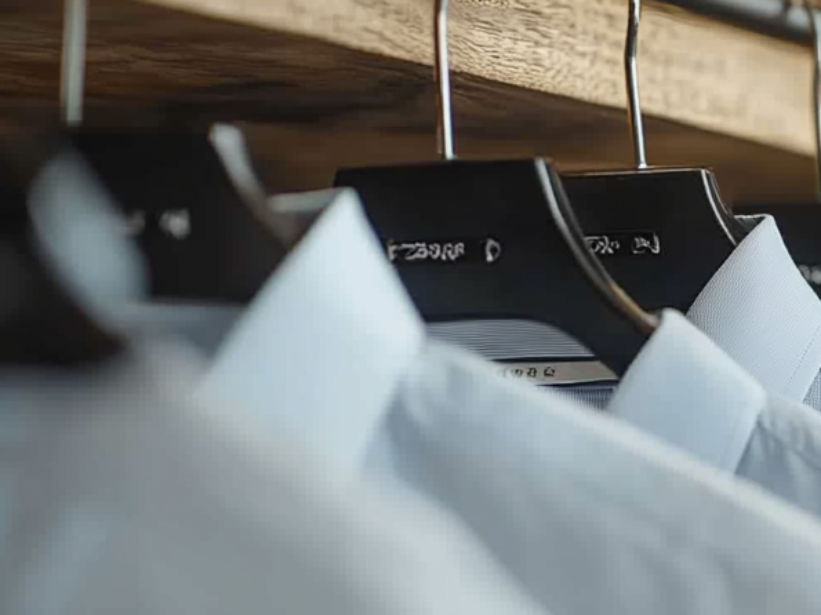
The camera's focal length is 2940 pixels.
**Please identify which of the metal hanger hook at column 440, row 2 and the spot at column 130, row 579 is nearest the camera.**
the spot at column 130, row 579

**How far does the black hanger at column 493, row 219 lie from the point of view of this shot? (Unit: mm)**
approx. 1026 millimetres

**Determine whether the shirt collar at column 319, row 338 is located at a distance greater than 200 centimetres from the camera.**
no

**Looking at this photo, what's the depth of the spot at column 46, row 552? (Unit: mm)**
approx. 836 millimetres

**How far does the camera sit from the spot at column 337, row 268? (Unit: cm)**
approx. 90.3 centimetres

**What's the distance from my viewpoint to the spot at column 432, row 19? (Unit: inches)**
approx. 41.8 inches

